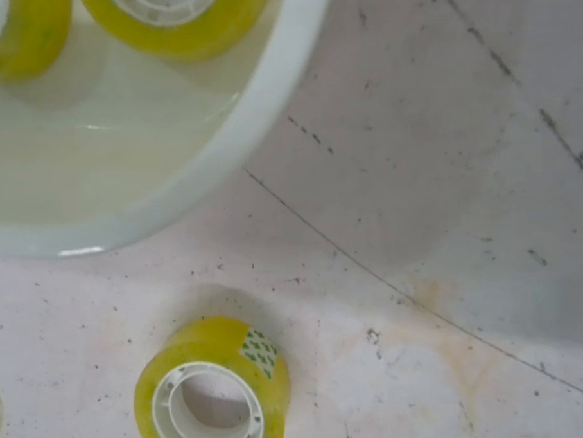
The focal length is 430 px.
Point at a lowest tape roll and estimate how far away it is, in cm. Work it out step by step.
Position in the image: (219, 357)
Endpoints: (136, 389), (285, 412)
Apparent size = sqrt((285 - 136)^2 + (412 - 389)^2) = 151 px
True size ≈ 4.7 cm
Depth = focal length * true size / apparent size = 430 * 4.7 / 151 = 13.4 cm
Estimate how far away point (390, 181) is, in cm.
12.5
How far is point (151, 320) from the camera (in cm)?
14.9
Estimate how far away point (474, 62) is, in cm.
11.4
